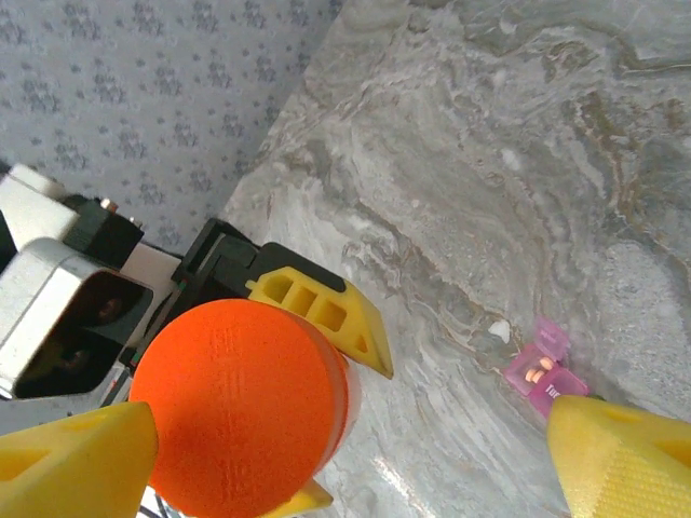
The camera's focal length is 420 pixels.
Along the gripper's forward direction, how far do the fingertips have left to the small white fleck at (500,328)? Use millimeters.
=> About 258 millimetres
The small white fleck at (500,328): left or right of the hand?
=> Right
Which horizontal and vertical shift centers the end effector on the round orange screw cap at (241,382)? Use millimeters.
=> Left 25 millimetres, up 6 millimetres
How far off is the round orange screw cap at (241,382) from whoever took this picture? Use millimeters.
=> About 95 millimetres
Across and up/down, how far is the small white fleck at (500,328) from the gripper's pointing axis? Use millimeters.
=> Right 143 millimetres, down 154 millimetres
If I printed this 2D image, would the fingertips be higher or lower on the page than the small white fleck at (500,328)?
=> Lower
